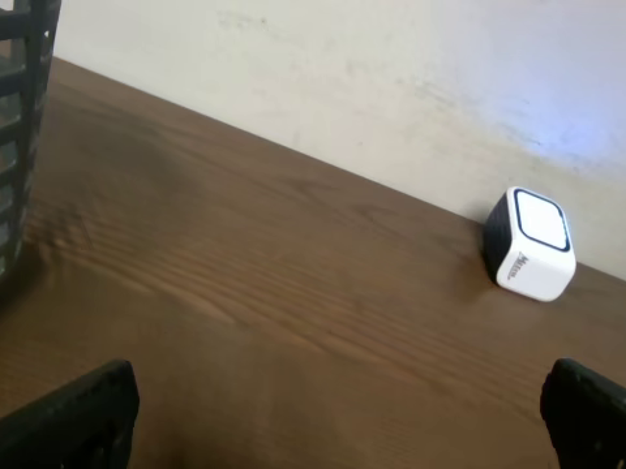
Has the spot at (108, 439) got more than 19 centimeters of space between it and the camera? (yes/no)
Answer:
no
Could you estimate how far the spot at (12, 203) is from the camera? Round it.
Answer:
21 centimeters
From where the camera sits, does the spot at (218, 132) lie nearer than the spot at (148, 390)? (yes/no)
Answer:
no
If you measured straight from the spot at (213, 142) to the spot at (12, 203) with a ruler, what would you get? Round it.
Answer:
34 centimeters
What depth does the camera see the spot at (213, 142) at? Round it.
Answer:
54 centimeters
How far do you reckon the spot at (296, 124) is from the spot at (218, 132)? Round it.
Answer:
11 centimeters
